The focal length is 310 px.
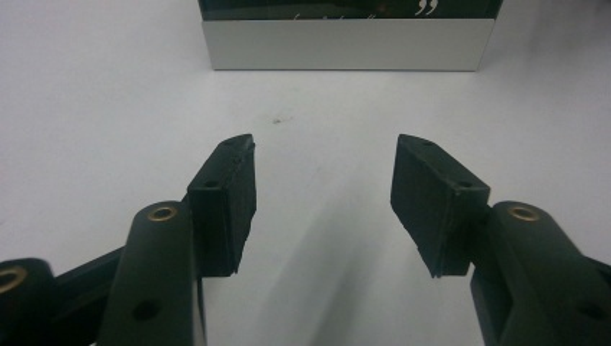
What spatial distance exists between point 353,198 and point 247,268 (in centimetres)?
5.5

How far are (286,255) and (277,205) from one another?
0.078 ft

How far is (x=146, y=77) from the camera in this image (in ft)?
0.65

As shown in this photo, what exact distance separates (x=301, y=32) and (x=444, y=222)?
0.458 feet

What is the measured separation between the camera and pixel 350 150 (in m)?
0.16

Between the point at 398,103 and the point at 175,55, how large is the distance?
0.484 ft

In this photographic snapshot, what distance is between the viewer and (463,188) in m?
0.07

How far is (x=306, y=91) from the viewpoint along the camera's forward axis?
0.597ft

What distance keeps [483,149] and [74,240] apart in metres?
0.20

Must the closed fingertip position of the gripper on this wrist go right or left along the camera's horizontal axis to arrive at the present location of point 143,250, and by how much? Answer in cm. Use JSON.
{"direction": "left", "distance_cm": 3.6}

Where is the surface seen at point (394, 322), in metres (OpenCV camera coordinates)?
(0.032, 0.054, 0.113)

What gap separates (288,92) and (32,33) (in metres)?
0.21

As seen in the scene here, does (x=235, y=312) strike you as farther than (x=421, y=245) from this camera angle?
Yes

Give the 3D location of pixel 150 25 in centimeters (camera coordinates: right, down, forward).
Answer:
(-11.4, -10.9, 22.9)

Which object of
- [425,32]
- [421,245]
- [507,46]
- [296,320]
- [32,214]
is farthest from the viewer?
[507,46]

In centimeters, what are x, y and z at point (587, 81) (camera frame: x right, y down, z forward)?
(15.8, -5.1, 17.4)

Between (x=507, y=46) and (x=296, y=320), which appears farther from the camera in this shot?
(x=507, y=46)

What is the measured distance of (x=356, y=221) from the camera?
13.6 centimetres

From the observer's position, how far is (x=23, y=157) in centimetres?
16.6

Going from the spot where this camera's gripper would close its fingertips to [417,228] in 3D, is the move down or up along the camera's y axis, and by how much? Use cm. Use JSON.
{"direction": "down", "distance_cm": 2.1}

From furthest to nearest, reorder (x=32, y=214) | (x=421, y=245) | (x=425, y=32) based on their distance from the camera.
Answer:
(x=425, y=32) > (x=32, y=214) > (x=421, y=245)

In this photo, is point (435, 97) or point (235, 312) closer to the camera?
point (235, 312)

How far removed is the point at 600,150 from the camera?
149 mm

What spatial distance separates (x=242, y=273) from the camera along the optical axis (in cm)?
12.6

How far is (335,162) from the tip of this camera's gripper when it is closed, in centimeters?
4.7

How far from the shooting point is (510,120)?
0.16 meters

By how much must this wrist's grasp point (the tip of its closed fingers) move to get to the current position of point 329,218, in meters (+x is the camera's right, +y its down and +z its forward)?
(0.006, 0.024, 0.030)
